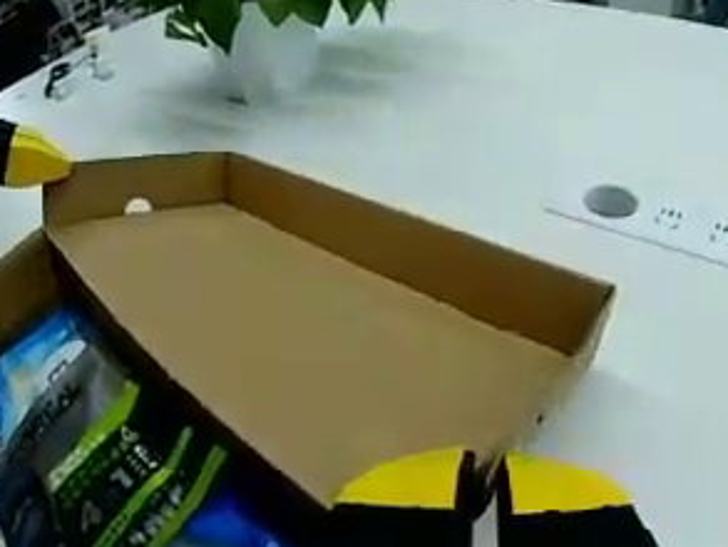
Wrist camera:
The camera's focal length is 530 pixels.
[request] Is point (465, 98) nearer to the camera than the green-and-black soft packet seen at (108, 468), or the other way round?
[reply] The green-and-black soft packet seen at (108, 468) is nearer the lens.
[request] Which is closer to where the photo was taken from, point (127, 130) or point (557, 142)?
[reply] Point (557, 142) is nearer.
[request] From where the camera stands, is point (100, 496) or point (185, 170) closer?
[reply] Point (100, 496), I think.
[request] Distance of point (214, 33) from the lens? Give it in cm.
[reply] The camera is 46.8 centimeters from point (214, 33).
[request] What's the spatial distance between the green-and-black soft packet seen at (108, 468) and point (127, 130)? Give it in cm.
[reply] Roughly 57.9 centimeters in a straight line.
[request] depth of point (659, 8)
Give it in cm.
[reply] Roughly 225.1 centimeters.
